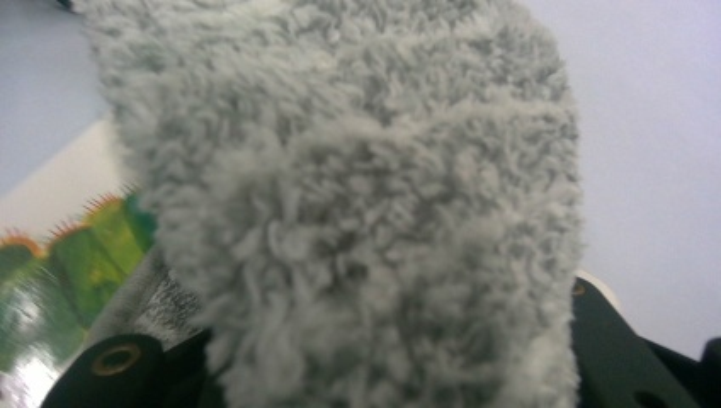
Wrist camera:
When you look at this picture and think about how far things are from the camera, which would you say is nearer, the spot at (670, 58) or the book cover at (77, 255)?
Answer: the book cover at (77, 255)
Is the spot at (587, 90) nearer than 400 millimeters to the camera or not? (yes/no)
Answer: yes
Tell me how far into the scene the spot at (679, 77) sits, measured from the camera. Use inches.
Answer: around 7 inches
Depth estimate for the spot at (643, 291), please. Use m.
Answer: around 0.12 meters
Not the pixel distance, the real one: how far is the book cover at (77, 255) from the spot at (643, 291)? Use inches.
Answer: around 7 inches
